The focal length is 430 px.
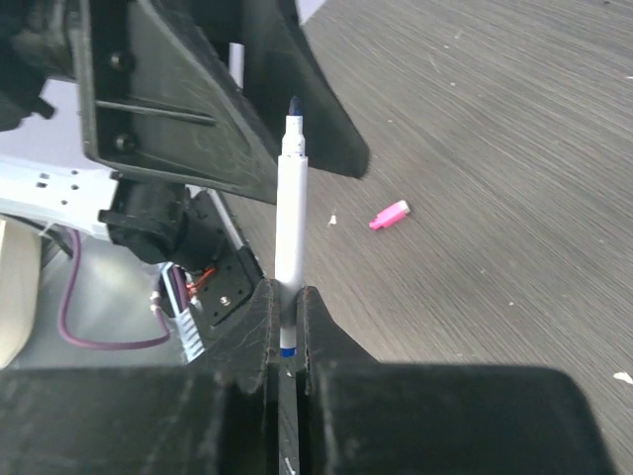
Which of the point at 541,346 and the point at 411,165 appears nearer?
the point at 541,346

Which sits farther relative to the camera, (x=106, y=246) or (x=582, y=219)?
(x=106, y=246)

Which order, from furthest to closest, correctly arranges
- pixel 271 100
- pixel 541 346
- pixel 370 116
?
1. pixel 370 116
2. pixel 541 346
3. pixel 271 100

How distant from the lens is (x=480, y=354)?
0.334 metres

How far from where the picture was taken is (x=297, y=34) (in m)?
0.193

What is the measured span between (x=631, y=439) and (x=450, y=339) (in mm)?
126

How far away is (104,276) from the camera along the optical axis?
66.2cm

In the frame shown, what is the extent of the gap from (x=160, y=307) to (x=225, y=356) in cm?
51.0

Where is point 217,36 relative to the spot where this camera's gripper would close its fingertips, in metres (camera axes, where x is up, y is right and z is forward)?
(0.112, -0.037, 0.046)

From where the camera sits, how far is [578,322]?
0.309 m

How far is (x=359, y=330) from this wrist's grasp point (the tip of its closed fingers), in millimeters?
260

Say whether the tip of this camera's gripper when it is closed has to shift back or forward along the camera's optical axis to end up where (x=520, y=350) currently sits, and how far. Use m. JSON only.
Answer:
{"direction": "forward", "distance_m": 0.172}

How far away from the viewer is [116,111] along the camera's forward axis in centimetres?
15.8

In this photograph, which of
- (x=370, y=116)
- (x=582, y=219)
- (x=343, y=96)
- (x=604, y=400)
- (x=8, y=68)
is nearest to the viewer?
(x=8, y=68)

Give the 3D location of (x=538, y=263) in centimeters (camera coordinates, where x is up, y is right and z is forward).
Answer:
(-2.0, 17.3, 33.8)

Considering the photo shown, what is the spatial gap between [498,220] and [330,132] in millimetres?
238

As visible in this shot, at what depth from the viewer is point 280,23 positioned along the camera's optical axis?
7.42 inches

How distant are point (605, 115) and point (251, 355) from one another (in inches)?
15.34

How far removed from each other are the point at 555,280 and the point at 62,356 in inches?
25.90

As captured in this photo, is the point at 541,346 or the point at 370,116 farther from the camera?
the point at 370,116

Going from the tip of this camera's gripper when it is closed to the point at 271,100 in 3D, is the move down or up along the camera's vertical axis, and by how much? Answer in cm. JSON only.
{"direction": "up", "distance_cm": 8.3}

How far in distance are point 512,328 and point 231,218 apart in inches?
14.01

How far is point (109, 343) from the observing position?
560 millimetres

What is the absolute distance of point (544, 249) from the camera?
0.340m

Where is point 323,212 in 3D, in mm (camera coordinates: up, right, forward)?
(28, 8, 475)

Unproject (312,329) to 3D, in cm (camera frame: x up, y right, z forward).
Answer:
(-2.2, -0.1, 10.1)

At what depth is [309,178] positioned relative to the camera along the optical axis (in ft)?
1.666
